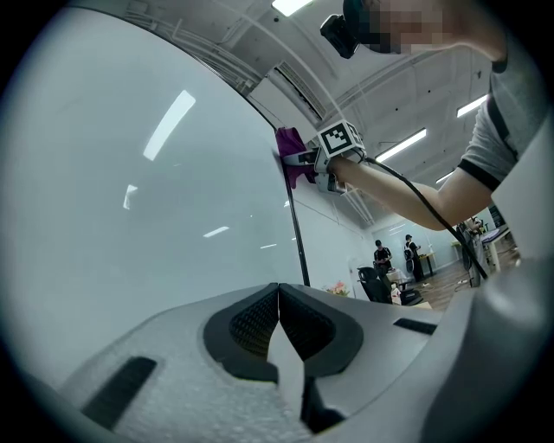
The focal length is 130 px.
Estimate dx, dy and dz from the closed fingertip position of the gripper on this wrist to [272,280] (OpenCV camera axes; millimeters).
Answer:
(-13, 31, 61)

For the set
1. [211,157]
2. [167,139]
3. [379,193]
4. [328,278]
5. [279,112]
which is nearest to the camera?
[167,139]

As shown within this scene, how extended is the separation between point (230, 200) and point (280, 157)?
25.8cm

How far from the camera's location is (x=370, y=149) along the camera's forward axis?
2.58 m

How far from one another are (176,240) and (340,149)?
30.3cm

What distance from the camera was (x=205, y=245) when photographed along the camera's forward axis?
0.12 meters

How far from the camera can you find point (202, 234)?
121mm

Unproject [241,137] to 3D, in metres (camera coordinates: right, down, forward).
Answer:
(-0.072, -0.171, 0.240)

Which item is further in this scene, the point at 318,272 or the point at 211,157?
the point at 318,272

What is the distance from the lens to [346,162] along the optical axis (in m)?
0.26

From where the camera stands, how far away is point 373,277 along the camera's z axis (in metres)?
1.15

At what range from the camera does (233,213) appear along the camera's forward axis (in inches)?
6.37

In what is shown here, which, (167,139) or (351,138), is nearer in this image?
(167,139)

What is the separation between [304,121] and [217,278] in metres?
1.84

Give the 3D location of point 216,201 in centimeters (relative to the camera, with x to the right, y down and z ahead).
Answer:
(-7.1, -2.2, 14.8)

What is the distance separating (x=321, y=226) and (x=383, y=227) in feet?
13.02

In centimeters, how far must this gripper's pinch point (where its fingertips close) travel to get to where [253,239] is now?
7.9

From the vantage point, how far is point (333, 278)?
1637 mm

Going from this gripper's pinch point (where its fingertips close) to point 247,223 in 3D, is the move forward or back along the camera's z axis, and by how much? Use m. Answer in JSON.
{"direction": "forward", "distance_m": 0.065}

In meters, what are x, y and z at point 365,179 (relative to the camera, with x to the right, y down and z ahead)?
(0.194, -0.087, 0.246)

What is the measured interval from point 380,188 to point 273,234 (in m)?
0.24

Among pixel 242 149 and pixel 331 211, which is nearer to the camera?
pixel 242 149

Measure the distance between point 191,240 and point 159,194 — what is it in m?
0.05

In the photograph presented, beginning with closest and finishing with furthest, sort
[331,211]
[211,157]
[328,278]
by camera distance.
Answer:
[211,157] → [328,278] → [331,211]

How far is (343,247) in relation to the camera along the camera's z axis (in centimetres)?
225.4

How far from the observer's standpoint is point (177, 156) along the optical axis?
0.394ft

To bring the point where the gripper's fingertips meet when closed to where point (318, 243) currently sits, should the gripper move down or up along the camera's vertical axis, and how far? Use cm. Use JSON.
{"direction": "down", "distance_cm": 26.9}
